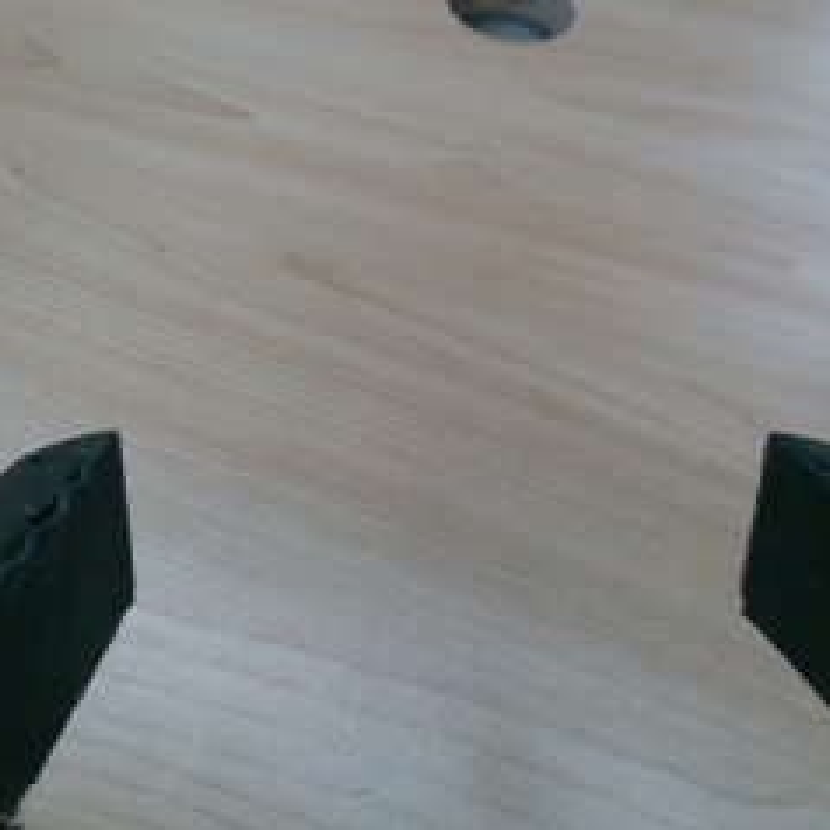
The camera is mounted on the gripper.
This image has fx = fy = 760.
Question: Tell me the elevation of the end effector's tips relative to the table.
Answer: 0.064 m

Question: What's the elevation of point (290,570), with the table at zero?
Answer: 0.000 m

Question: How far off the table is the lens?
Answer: 0.163 m

